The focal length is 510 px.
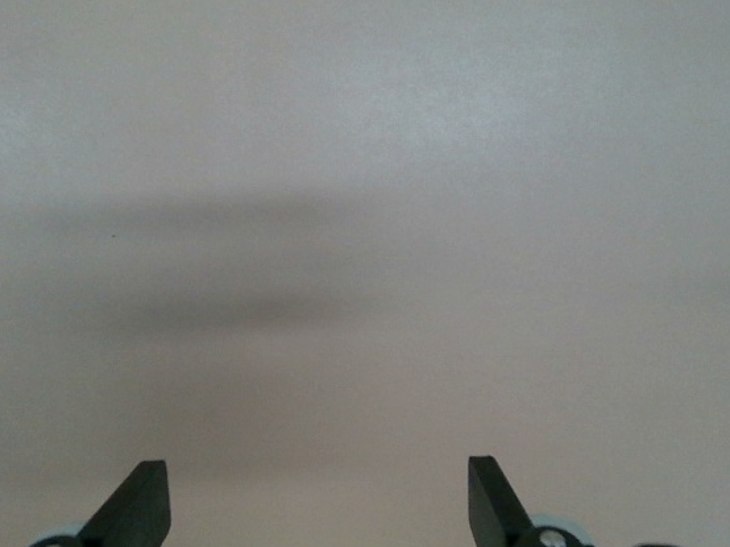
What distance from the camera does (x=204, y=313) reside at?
1.786 feet

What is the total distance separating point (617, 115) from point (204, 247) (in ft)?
1.422

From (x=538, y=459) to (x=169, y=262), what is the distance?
1.542ft

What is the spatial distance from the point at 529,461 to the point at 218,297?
0.401 metres

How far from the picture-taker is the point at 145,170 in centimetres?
50.8

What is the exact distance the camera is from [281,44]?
0.482 metres

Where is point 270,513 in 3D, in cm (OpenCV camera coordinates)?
(-11.4, 28.8, 60.5)

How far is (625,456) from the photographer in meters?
0.593

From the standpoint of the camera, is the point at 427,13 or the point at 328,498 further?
the point at 328,498

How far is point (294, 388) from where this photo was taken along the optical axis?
566mm

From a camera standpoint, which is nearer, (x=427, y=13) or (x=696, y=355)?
(x=427, y=13)

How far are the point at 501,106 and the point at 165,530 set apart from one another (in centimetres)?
46.6

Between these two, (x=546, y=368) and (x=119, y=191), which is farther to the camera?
(x=546, y=368)

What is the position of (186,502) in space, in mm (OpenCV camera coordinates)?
(-214, 275, 600)

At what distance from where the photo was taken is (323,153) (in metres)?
0.507

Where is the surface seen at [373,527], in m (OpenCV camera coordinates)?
(0.010, 0.307, 0.610)

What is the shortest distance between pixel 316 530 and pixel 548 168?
49.2cm

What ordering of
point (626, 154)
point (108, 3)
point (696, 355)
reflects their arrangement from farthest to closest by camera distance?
point (696, 355) → point (626, 154) → point (108, 3)

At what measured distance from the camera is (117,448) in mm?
581

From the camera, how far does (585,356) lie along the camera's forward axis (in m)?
0.562

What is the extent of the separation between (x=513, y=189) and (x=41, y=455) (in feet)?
1.999

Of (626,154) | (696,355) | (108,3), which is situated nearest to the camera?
(108,3)

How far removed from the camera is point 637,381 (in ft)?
1.871
